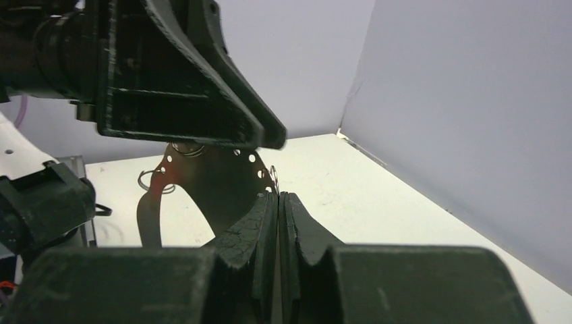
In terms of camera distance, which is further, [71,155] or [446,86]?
[446,86]

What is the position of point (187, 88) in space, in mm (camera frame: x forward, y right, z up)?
(147, -49, 37)

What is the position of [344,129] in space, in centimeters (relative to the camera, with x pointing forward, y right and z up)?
(100.9, 20.8, 11.1)

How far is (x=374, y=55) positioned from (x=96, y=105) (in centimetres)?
83.9

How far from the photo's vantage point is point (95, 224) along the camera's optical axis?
0.471 meters

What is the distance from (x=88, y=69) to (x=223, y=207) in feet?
0.336

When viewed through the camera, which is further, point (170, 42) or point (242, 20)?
point (242, 20)

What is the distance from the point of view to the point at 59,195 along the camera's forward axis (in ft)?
1.057

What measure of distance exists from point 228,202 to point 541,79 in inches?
26.47

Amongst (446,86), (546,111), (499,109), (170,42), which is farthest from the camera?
(446,86)

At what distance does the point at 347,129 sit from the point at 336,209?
441 mm

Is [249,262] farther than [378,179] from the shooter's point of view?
No

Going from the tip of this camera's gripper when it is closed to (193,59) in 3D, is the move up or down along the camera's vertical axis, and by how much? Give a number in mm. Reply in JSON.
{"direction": "up", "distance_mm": 68}

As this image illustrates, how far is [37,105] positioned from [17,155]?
256 millimetres

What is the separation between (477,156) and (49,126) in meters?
0.899

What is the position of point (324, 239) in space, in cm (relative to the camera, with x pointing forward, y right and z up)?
(8.5, 1.2, -2.3)

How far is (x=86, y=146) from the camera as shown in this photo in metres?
0.599

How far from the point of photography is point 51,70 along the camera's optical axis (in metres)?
0.179

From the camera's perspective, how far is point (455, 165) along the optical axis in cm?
71.3

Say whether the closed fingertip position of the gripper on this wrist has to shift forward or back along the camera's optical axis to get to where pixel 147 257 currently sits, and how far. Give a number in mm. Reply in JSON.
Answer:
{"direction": "back", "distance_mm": 116}

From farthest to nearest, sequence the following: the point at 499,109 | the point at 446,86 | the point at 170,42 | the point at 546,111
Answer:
1. the point at 446,86
2. the point at 499,109
3. the point at 546,111
4. the point at 170,42

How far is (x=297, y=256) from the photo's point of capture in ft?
0.250

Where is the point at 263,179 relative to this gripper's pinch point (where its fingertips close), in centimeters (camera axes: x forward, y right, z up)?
(1.0, -0.8, 0.8)

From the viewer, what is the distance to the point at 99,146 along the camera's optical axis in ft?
2.014

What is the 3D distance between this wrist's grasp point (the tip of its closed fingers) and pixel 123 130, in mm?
88

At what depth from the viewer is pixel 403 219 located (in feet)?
2.085

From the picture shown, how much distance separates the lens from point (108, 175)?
0.582 metres
